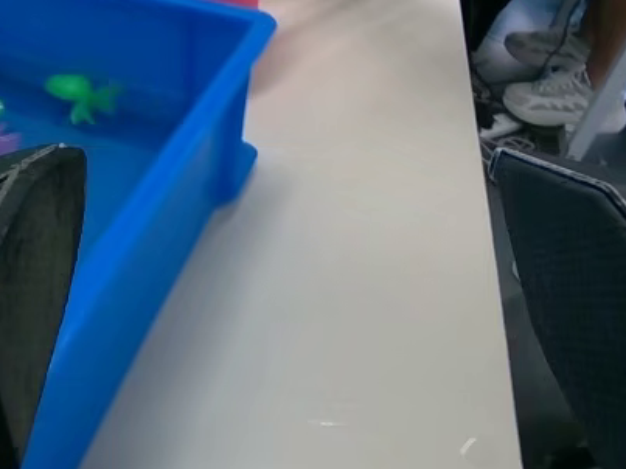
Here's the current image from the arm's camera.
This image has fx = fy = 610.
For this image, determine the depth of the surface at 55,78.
I'd say 30.0 cm.
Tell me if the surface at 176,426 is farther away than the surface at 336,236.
no
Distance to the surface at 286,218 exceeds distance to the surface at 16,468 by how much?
Just about 22.3 cm.
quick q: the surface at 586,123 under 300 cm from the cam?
yes
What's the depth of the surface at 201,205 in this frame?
Estimated at 25.7 cm.
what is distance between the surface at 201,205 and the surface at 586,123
123.1 cm or so.
